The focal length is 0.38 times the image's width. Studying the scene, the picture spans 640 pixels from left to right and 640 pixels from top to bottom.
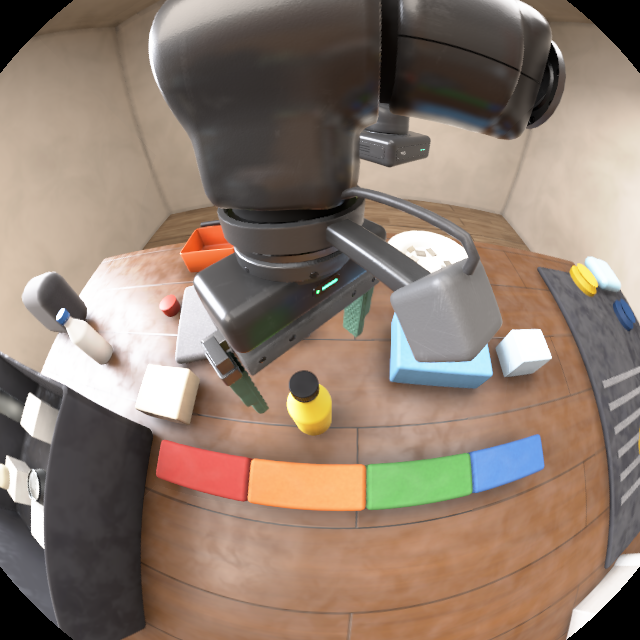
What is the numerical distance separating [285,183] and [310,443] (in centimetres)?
30.6

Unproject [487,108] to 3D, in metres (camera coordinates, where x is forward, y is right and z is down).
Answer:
(0.040, 0.050, -0.063)

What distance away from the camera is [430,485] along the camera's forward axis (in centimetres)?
20.6

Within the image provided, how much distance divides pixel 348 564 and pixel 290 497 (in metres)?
0.134

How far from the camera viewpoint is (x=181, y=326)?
0.395 m

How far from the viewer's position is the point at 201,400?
13.07 inches

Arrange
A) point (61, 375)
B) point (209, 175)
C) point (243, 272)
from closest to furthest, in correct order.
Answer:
point (209, 175)
point (243, 272)
point (61, 375)

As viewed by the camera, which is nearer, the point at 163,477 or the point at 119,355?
the point at 163,477

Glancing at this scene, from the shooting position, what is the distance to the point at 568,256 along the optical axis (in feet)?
3.971

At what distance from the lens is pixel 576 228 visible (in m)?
1.059

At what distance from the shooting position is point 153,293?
18.82 inches

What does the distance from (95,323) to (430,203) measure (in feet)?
8.851

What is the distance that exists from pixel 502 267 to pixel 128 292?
0.955 m

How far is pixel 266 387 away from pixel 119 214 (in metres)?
2.363

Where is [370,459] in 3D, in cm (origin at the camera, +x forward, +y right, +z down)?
(27.7, 6.6, 18.2)

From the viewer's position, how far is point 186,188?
2078 millimetres

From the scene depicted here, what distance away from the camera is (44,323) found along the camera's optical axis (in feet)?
1.181

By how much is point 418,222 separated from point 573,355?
1.853 metres

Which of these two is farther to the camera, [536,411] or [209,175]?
[536,411]

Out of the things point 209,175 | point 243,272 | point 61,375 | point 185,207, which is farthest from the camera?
point 185,207

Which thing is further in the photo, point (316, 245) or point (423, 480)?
point (423, 480)

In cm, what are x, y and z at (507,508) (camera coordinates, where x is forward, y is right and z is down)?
(20.0, 27.2, 27.3)

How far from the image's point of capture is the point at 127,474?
0.212m
